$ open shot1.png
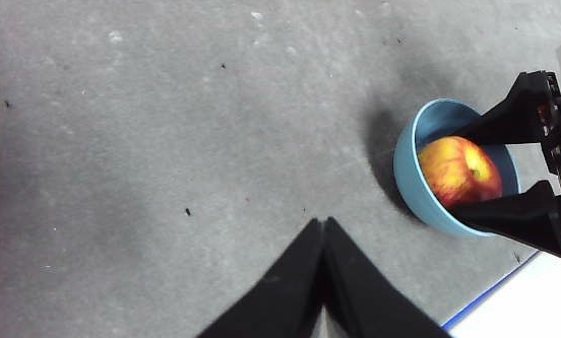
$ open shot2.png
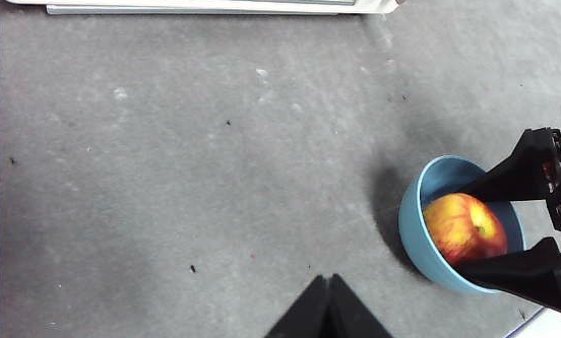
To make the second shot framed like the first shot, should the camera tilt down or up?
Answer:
Down.
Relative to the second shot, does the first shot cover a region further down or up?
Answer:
Down.
